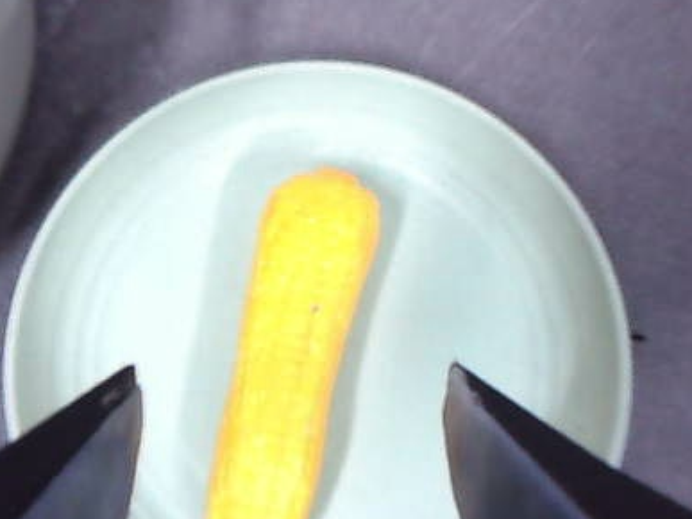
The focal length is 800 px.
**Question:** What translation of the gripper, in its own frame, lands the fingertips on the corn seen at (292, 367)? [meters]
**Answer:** left: 0.001 / down: 0.054 / forward: 0.096

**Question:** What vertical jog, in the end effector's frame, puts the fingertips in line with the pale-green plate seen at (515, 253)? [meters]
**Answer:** down: 0.036

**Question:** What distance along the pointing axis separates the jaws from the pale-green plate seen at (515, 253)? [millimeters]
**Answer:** 142

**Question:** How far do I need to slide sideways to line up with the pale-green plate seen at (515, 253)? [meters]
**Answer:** right: 0.077

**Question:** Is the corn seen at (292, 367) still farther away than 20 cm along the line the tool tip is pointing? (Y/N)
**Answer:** N

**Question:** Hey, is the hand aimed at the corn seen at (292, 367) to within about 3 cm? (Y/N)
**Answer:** N

